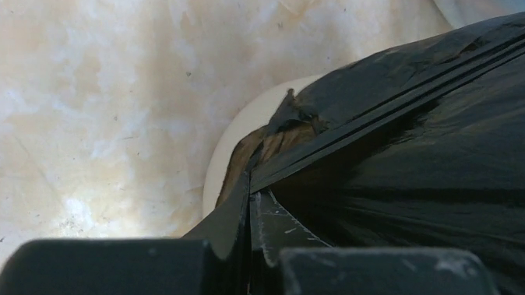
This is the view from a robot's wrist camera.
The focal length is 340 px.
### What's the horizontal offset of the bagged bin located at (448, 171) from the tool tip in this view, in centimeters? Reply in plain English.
The left/right gap between the gripper fingers and the bagged bin located at (448, 171) measures 7.7 centimeters to the right.

